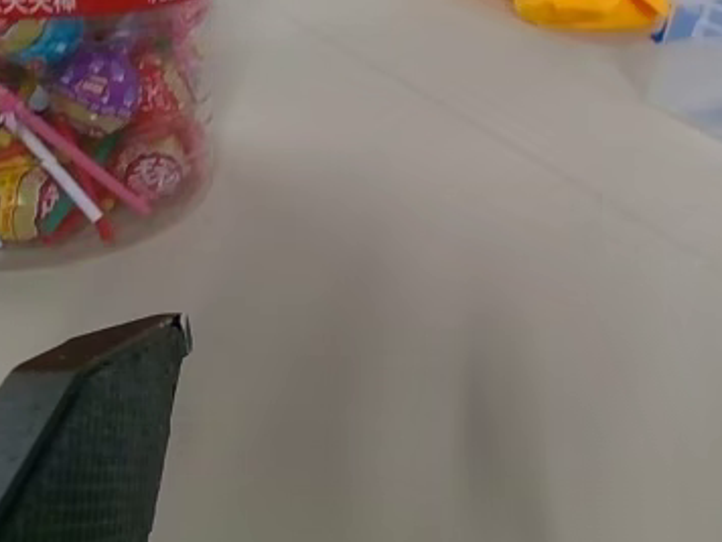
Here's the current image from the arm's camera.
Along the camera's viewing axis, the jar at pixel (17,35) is 23.1 cm out.
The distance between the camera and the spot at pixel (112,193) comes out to 27.2 cm.
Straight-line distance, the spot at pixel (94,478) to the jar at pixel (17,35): 19.2 cm.
